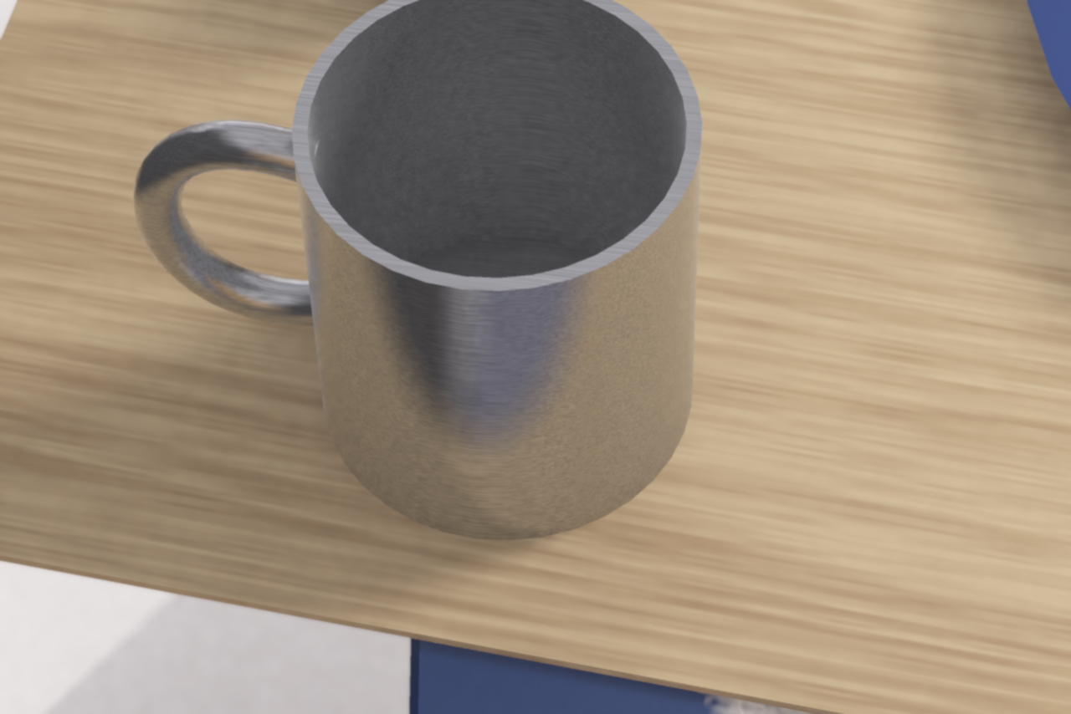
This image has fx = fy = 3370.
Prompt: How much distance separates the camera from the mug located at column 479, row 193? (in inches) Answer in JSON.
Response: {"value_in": 28.6}

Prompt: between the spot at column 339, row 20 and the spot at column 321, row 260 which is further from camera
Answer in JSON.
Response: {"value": "spot at column 339, row 20"}

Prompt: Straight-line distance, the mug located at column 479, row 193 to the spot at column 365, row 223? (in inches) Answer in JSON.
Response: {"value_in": 1.1}

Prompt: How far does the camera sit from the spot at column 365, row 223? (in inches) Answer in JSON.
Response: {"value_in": 28.0}

